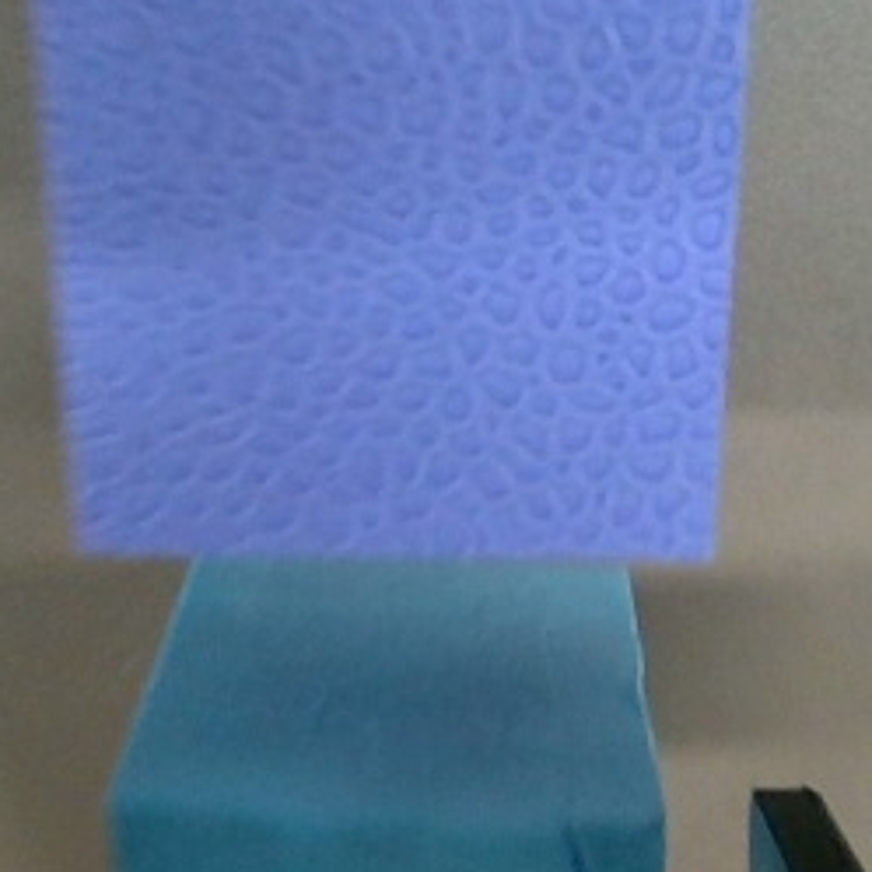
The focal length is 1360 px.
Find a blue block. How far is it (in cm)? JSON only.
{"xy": [390, 831], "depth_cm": 12.1}
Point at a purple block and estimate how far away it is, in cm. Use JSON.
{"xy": [390, 159], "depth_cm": 11.4}
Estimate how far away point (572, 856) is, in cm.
12.1
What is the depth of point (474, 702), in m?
0.135
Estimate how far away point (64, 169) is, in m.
0.115
